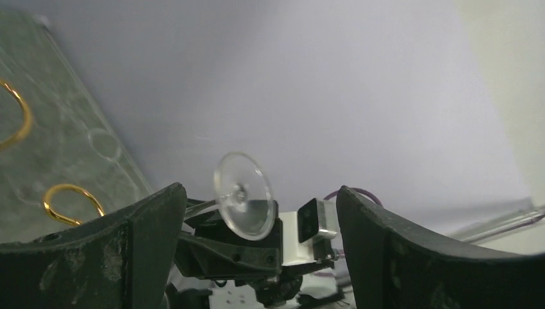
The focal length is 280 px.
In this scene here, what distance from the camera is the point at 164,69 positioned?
714mm

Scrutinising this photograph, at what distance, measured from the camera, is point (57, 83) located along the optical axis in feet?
2.11

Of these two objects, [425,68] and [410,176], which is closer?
[425,68]

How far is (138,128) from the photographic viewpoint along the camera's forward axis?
0.77 metres

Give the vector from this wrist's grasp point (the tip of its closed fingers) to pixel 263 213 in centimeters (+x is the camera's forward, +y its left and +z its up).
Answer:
(7.0, 0.1, -2.8)

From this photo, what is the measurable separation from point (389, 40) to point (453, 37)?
0.14 m

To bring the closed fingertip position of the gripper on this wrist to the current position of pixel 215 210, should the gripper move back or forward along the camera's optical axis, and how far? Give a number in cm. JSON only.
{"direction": "forward", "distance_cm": 12.4}

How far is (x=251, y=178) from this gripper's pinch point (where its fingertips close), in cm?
7.2

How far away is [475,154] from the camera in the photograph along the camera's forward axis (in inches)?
26.57

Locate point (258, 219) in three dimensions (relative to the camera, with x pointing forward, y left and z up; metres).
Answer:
(0.213, 0.010, -0.049)

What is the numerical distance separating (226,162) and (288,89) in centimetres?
51.8

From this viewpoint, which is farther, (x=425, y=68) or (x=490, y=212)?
(x=490, y=212)

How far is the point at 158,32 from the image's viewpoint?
2.266 feet

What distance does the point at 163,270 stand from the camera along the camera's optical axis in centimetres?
11.9

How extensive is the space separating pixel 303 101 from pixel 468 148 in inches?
16.56

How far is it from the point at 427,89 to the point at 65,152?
2.700 ft

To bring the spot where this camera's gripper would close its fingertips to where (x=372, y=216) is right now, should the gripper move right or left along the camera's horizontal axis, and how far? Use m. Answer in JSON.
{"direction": "right", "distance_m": 0.042}

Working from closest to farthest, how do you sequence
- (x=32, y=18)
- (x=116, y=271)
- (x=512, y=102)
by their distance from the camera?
(x=116, y=271) < (x=32, y=18) < (x=512, y=102)

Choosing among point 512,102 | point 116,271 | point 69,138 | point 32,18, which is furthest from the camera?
point 512,102

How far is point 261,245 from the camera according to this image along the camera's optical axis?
0.28 m

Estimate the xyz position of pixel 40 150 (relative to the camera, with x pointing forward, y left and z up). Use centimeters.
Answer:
(53.5, 45.2, 1.0)

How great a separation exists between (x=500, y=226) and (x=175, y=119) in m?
0.88

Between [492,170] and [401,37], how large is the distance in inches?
15.75

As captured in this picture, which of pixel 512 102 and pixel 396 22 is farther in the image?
pixel 512 102

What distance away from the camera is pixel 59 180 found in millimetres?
543

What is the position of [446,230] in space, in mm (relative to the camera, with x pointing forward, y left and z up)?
(734, -468, -199)

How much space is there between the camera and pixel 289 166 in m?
0.74
